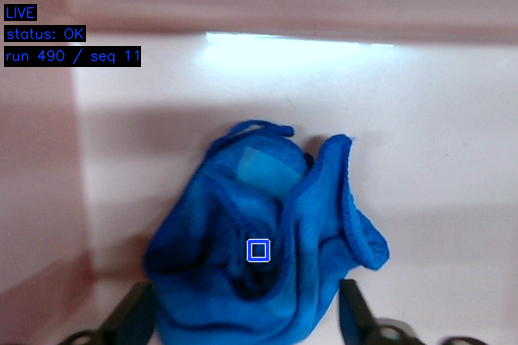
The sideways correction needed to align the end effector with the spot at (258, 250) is 0.5 cm right.
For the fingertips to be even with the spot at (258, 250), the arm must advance 3.4 cm.
